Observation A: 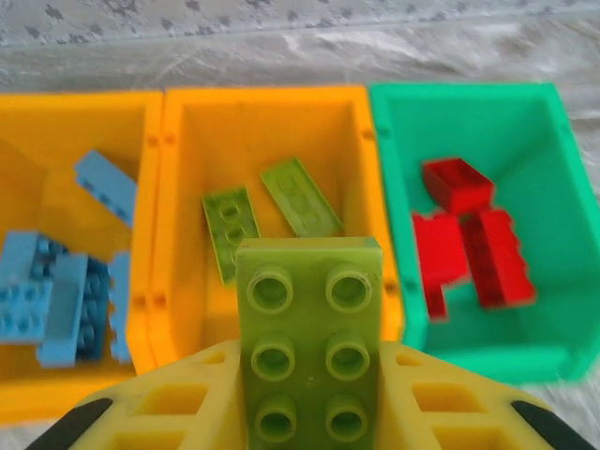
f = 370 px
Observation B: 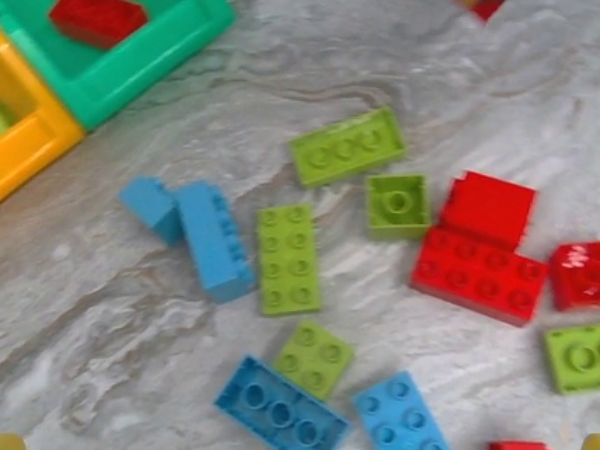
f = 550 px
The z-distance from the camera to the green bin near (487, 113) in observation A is 9.4 in.
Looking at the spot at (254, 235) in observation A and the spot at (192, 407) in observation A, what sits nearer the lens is the spot at (192, 407) in observation A.
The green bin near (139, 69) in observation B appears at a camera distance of 13.5 in.
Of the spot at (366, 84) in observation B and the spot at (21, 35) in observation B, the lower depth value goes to the spot at (21, 35) in observation B.
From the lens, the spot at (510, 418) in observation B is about 10.7 in away.
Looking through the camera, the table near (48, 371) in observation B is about 12.4 in away.
